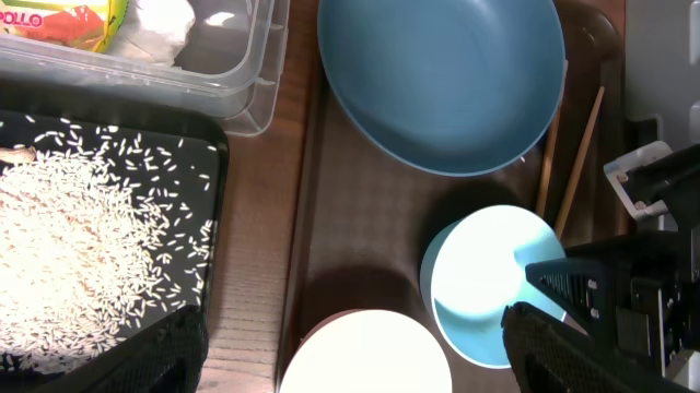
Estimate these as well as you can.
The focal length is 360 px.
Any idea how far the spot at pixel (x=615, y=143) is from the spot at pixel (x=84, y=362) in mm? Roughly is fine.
Roughly 432 millimeters
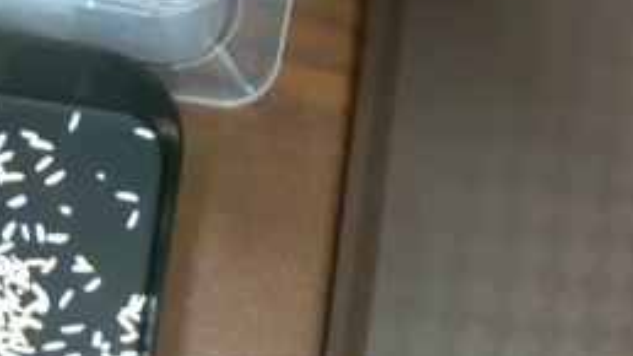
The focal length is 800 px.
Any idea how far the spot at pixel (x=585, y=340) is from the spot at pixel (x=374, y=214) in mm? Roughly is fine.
Roughly 90 millimeters
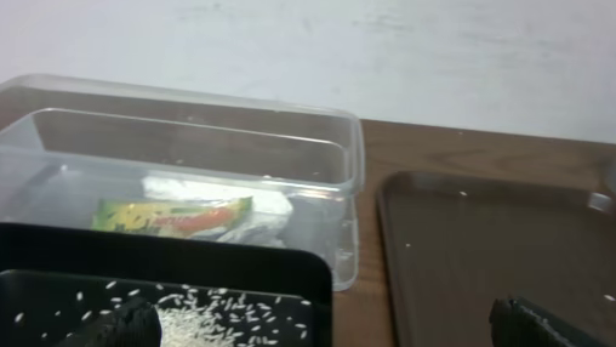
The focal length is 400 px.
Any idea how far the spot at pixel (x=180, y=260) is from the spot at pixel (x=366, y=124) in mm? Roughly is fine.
Roughly 382 millimeters
